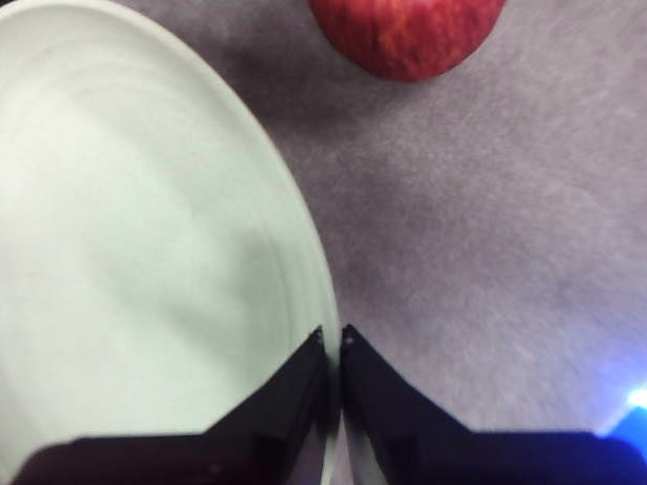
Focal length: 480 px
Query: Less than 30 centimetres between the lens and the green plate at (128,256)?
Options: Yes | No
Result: Yes
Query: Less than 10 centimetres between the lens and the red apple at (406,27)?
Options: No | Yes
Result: No
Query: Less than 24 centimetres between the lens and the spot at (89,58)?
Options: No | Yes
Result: Yes
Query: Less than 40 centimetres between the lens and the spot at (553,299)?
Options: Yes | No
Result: Yes
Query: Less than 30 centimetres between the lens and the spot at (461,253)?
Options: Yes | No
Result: Yes
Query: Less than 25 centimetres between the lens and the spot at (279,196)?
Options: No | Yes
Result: Yes
